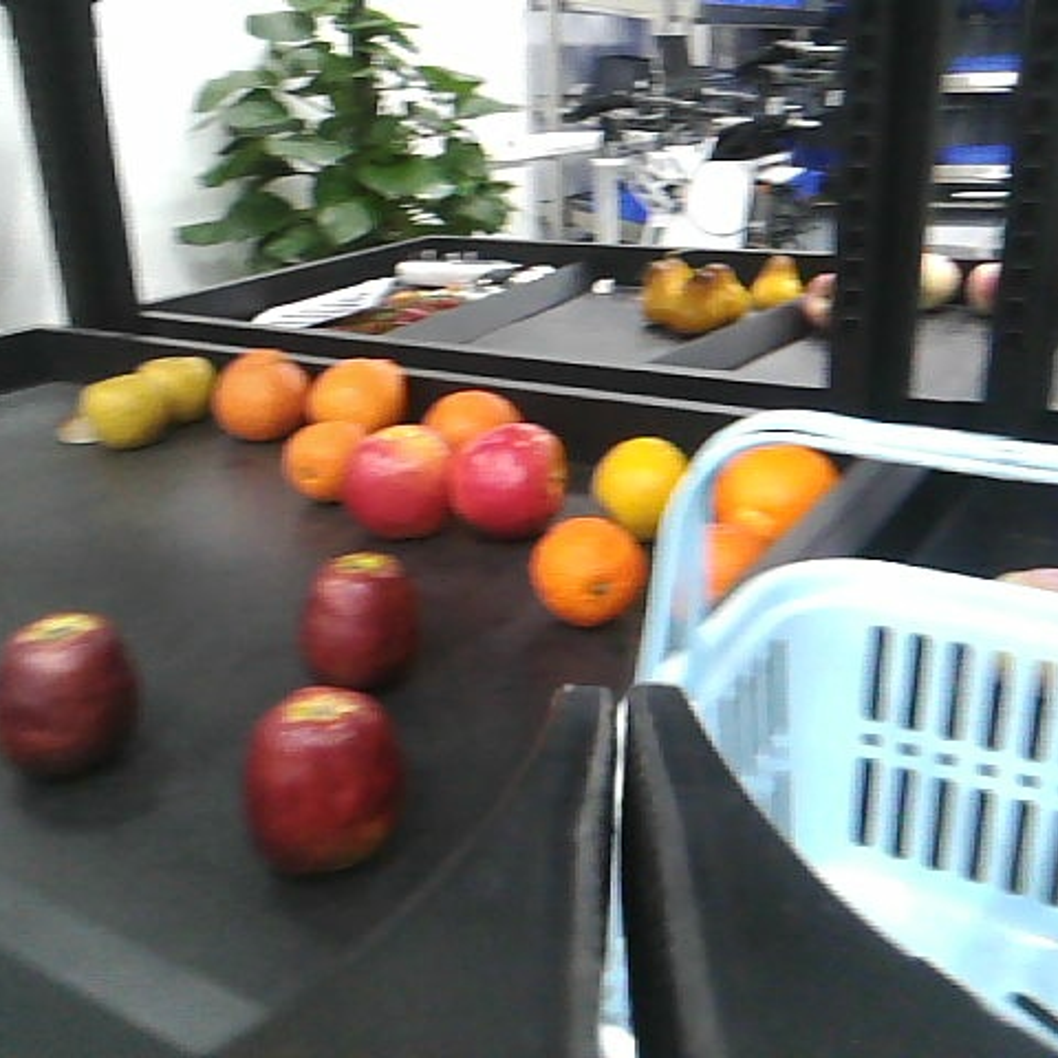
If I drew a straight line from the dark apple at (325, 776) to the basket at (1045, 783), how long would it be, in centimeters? around 30.6 centimeters
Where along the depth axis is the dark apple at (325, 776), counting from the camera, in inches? around 19.2 inches
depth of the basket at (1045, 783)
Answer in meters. around 0.445 meters
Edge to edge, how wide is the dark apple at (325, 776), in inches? around 2.7 inches
